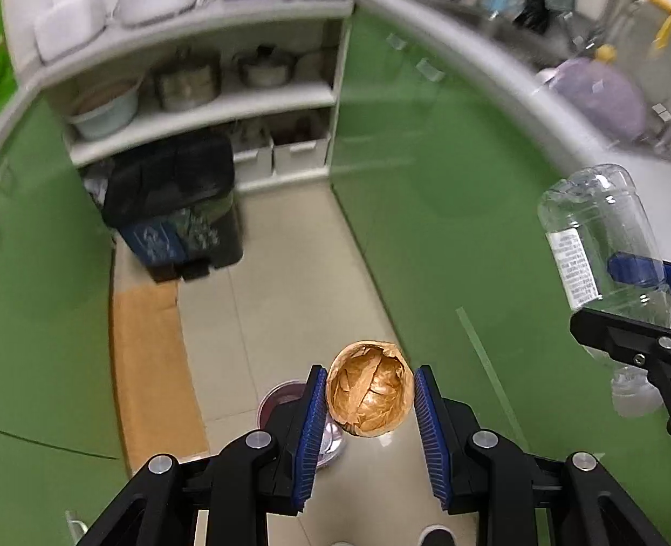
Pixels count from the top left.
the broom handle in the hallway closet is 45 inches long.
Q1. In three-dimensional space, how far apart are the brown mat seen at <152, 372> and the point seen at <600, 97>?
A1. 127.7 centimetres.

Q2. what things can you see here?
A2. cabinets, pots, a bin, a clear plastic bottle, a crumpled brown ball, gripper jaws

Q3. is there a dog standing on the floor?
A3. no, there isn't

Q4. What's the distance from my viewpoint to the brown mat seen at <152, 372>?
A4. 89.8 centimetres.

Q5. Let me know the depth of the point seen at <600, 97>.
A5. 34.2 centimetres.

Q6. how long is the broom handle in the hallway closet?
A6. 45 inches

Q7. how much behind the crumpled brown paper ball seen at <371, 397> is the bottle seen at <606, 264>
A7. 2.9 centimetres.

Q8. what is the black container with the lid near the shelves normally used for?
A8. it's normally used for holding trash until it gets thrown out.

